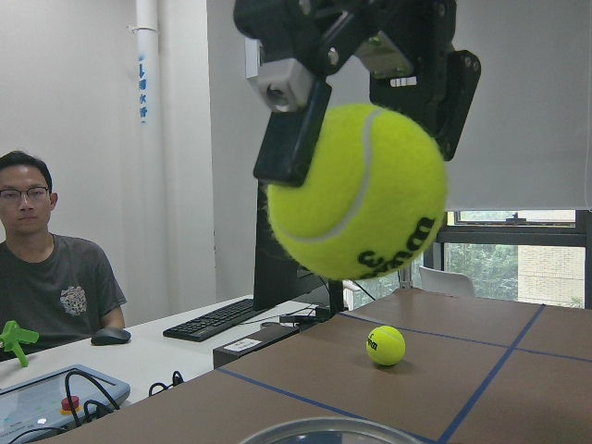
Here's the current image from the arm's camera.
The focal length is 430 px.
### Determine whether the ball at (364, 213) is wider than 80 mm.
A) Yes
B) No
B

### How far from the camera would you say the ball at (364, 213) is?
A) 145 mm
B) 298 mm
A

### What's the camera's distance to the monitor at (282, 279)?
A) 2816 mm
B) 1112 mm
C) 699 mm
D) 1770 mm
B

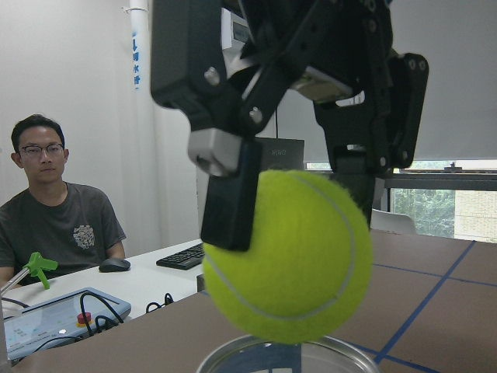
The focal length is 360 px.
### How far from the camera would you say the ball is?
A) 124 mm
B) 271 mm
A

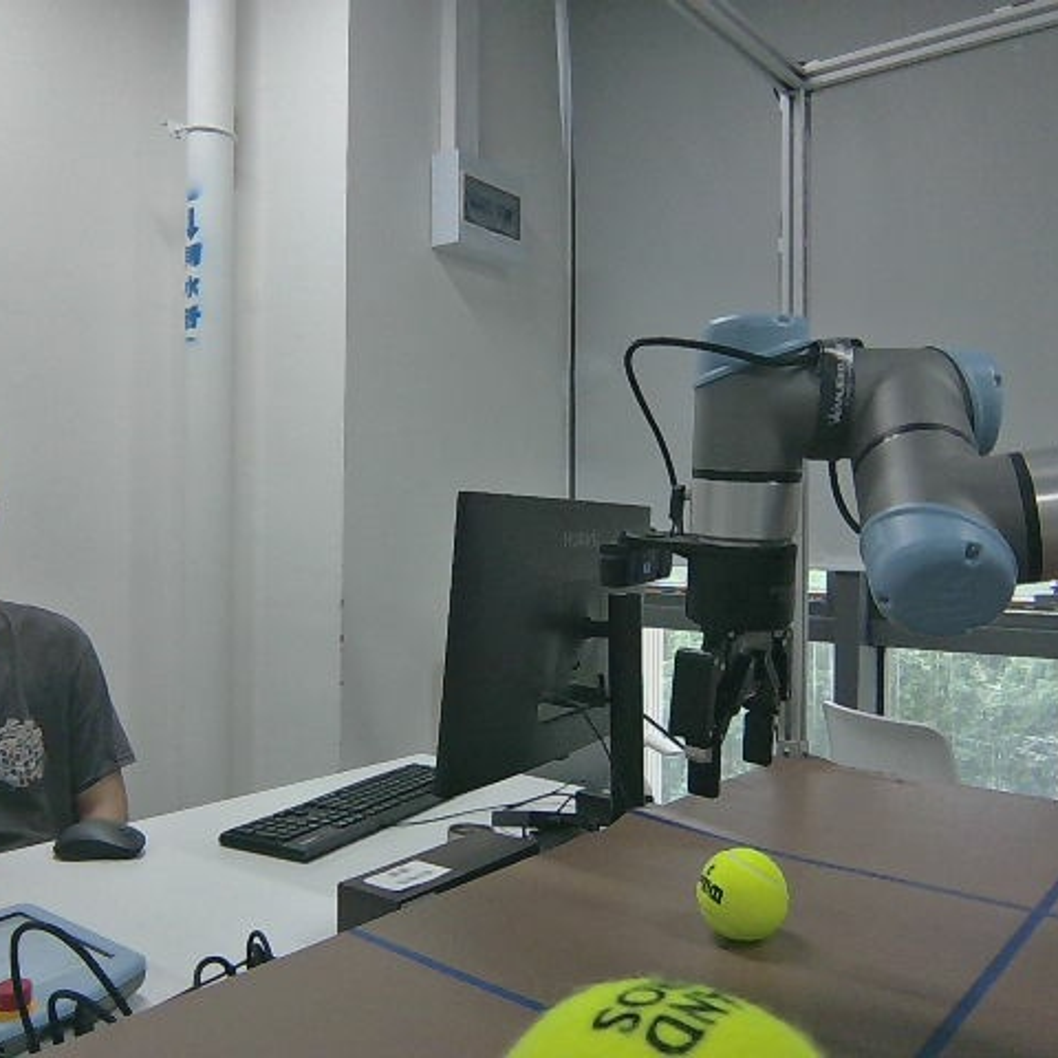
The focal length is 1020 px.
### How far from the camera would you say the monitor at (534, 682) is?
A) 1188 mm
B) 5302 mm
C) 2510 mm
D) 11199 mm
A

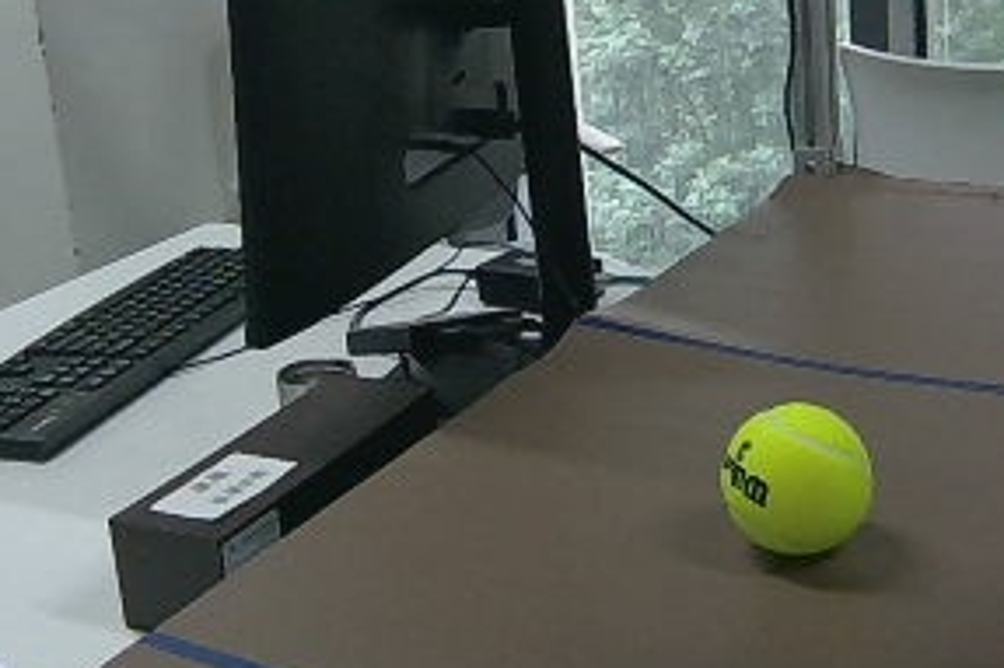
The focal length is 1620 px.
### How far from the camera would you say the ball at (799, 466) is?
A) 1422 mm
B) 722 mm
B

